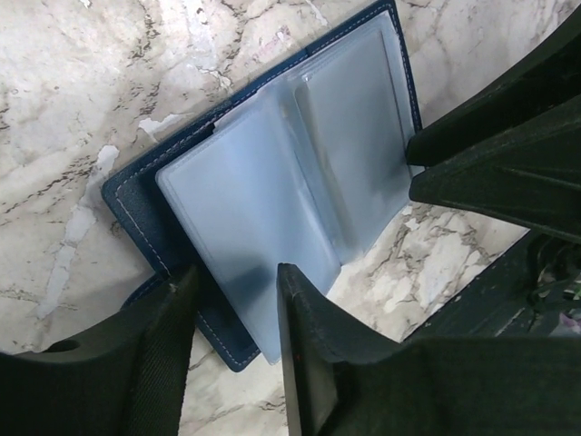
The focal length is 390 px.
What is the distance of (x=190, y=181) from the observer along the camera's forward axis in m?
0.127

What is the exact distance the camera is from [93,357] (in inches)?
2.30

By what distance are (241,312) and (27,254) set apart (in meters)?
0.077

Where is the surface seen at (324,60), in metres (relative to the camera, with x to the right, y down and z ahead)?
(0.014, -0.066, 0.167)

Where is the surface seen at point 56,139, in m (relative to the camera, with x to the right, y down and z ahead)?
(-0.075, -0.025, 0.120)

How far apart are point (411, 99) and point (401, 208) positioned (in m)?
0.057

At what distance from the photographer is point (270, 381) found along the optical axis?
196 mm

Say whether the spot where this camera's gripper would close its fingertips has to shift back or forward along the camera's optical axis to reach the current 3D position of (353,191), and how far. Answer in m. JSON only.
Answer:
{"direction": "forward", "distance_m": 0.041}

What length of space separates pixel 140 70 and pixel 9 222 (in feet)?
0.217

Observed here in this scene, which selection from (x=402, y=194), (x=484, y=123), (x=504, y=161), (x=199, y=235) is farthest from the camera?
(x=402, y=194)

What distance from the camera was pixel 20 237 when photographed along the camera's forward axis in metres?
0.119

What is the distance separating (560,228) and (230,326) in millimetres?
146

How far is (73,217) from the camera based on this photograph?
0.128m

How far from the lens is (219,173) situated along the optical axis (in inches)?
5.30

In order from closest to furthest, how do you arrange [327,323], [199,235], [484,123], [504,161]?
1. [327,323]
2. [199,235]
3. [504,161]
4. [484,123]

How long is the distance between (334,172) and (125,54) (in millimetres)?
97

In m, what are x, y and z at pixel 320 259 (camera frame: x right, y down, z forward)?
(0.014, 0.019, 0.184)

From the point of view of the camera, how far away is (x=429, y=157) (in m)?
0.211

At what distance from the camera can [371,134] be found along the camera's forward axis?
190 mm

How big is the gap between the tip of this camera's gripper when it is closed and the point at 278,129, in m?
0.058

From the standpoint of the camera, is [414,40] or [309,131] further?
[414,40]

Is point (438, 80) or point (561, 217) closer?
point (561, 217)

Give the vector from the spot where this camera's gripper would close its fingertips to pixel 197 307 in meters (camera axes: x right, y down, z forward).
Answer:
(-0.016, 0.014, 0.001)

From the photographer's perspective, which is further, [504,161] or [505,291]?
[505,291]

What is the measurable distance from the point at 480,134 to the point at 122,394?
0.196m

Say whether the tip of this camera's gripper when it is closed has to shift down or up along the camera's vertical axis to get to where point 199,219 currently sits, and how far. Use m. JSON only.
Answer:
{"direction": "up", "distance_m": 0.020}

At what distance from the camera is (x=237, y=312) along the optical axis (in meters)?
0.149
